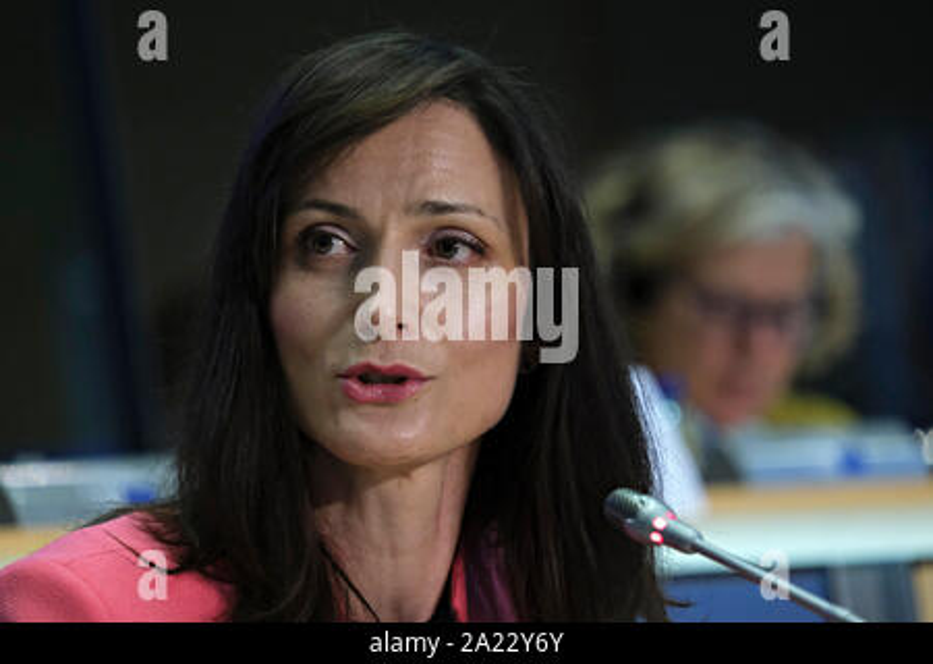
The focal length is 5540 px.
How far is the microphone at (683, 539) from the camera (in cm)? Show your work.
Opposite edges: (607, 496), (860, 622)
Physical size across the line of sight ≈ 13.1 cm
Size in the image = sqrt((860 - 607)^2 + (622 - 496)^2) = 283 px
Distance = focal length * physical size / size in the image = 5540 * 13.1 / 283 = 256.4 cm
